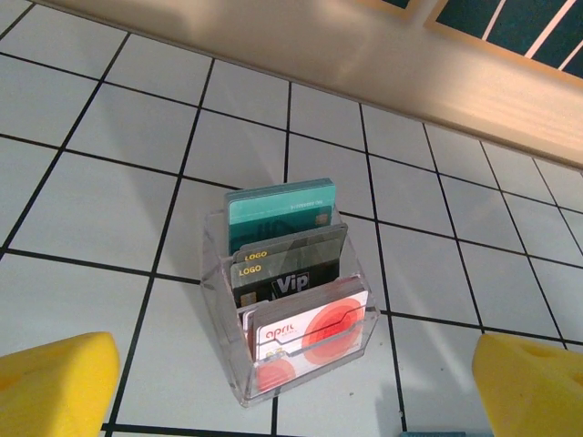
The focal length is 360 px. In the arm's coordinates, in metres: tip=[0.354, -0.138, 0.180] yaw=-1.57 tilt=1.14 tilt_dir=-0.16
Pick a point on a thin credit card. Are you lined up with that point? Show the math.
Thin credit card: pixel (260, 249)
Spot straight below the gripper: (200, 433)
Gap right in the image ≈ 0.014 m
Gap up in the image ≈ 0.096 m
Image right, in the arm's axes = (cos(yaw), sin(yaw)) = (cos(-1.57), sin(-1.57)) = (0.001, -1.000)
Image up, in the arm's axes = (-sin(yaw), cos(yaw)) = (1.000, 0.001)
Move = gap right * image right + gap up * image up = 0.014 * (0.001, -1.000) + 0.096 * (1.000, 0.001) = (0.096, -0.014) m
New position = tip + move = (0.354, -0.138) + (0.096, -0.014) = (0.450, -0.152) m
Distance to move = sqrt(0.096^2 + (-0.014)^2) = 0.097 m
Lined up (within 0.02 m)? 0.097 >= 0.02, so no
